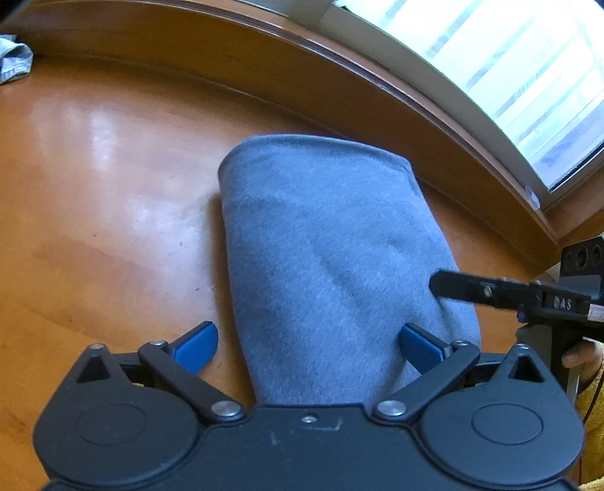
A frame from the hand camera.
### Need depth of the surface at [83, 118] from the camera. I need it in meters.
Roughly 0.176m.

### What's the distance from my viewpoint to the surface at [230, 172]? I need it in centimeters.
16.1cm, roughly.

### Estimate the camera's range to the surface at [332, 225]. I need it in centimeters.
About 15.4cm.

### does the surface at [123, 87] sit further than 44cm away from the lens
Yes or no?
no

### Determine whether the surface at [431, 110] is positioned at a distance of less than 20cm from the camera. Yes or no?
no

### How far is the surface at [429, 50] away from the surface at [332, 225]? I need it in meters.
The distance is about 0.369m.

